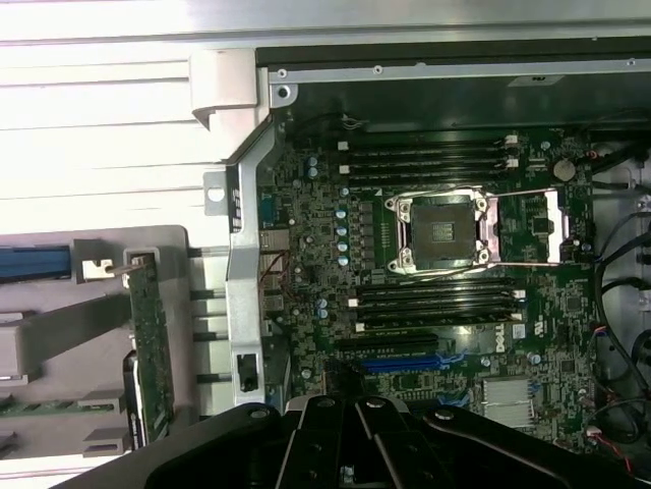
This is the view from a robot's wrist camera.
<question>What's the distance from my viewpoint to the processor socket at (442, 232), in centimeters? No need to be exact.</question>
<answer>36 centimeters</answer>
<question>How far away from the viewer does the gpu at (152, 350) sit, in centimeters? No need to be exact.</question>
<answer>31 centimeters</answer>
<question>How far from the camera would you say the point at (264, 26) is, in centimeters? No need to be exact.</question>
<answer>37 centimeters</answer>
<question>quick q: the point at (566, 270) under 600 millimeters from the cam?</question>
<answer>yep</answer>
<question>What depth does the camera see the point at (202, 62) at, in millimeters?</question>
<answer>204 millimeters</answer>
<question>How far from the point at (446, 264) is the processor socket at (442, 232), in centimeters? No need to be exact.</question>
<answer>3 centimeters</answer>
